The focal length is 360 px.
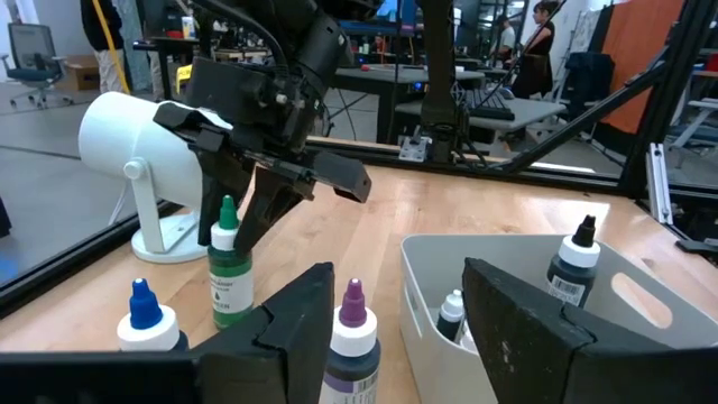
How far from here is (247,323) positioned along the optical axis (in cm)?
6.7

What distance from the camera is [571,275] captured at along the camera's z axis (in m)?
0.283

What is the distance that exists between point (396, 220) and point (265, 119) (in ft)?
1.051

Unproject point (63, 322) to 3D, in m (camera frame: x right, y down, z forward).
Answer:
(-0.257, 0.101, 0.308)

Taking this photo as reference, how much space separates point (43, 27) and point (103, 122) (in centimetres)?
447.8

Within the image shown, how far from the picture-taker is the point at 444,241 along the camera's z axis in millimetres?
331

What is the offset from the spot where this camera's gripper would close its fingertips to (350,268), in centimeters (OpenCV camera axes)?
(-2.3, 5.3, 30.2)

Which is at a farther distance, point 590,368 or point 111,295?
point 111,295

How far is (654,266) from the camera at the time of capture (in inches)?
17.82

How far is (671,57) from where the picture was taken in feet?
1.887

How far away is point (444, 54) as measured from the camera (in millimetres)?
596

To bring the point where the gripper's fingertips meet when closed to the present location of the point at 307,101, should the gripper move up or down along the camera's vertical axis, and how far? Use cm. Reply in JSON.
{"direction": "up", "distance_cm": 9.6}

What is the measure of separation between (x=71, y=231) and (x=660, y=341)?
7.626 feet

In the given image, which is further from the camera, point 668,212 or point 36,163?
point 36,163

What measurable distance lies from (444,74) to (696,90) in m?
3.439

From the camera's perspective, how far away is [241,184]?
312 millimetres

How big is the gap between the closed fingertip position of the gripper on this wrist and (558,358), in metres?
0.054

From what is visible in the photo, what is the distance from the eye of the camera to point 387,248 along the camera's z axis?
0.456m

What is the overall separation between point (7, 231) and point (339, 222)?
84.99 inches

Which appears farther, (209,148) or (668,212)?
(668,212)

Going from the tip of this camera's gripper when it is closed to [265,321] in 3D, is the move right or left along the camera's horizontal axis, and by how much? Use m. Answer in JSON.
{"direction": "left", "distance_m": 0.028}

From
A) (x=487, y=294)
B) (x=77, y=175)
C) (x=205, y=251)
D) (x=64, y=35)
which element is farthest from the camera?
(x=64, y=35)

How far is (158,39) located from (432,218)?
9.993 feet

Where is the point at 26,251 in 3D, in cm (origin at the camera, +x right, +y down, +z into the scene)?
(-154.4, 21.4, 165.2)

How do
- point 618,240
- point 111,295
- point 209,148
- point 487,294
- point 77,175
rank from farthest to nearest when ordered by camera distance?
point 77,175, point 618,240, point 111,295, point 209,148, point 487,294

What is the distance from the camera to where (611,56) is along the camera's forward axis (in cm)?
294.0

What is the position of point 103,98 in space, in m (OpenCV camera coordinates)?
(-0.259, -0.107, 0.360)
